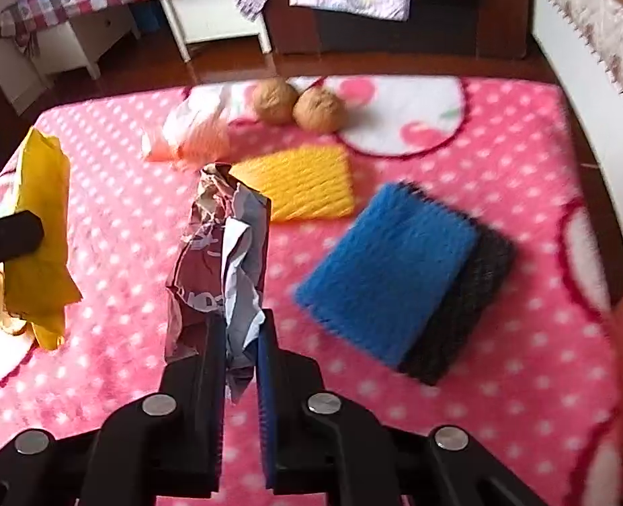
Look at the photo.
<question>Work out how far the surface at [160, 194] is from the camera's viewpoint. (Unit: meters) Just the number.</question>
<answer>0.282</answer>
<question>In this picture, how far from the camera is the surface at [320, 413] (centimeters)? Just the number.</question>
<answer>8.0</answer>
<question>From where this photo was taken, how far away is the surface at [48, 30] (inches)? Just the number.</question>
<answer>55.7</answer>
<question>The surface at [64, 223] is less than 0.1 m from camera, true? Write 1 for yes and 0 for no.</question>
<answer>0</answer>
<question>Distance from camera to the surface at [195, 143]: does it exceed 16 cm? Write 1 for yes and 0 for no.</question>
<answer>1</answer>
